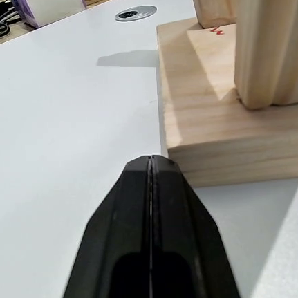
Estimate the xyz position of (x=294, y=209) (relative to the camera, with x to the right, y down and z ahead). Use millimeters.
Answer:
(67, 28, 95)

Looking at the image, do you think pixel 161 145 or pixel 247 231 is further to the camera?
pixel 161 145

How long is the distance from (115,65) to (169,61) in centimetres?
10.5

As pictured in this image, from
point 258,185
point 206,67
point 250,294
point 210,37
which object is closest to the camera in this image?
point 250,294

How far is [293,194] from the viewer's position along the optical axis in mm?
98

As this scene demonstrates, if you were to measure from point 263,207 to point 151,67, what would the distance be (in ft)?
0.558

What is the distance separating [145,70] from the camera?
0.696 feet

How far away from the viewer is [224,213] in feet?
0.322

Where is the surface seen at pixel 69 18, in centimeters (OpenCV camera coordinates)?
(-14.4, -23.5, 39.0)

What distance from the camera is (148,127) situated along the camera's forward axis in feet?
0.512

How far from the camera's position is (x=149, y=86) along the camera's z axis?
19.2cm

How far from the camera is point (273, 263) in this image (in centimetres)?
8.5

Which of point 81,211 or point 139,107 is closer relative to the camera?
point 81,211

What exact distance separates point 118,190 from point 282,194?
0.080 m

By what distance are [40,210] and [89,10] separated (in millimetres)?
414

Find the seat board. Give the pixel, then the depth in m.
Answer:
(251,132), 0.098 m

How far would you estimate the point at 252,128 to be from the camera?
0.324 feet

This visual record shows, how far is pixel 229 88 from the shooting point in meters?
0.110
